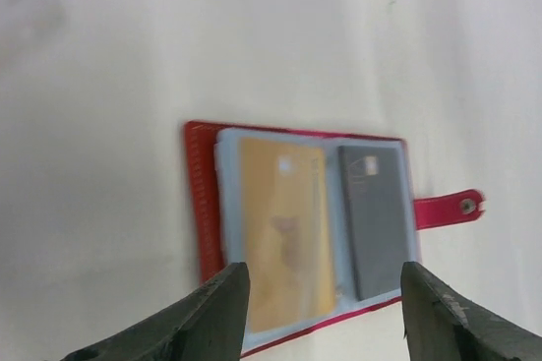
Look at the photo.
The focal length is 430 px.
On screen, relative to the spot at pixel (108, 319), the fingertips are higher.
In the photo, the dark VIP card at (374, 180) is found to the right of the gripper.
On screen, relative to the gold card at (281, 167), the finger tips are lower.
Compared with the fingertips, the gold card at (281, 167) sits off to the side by 21 mm to the left.
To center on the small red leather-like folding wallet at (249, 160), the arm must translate left.
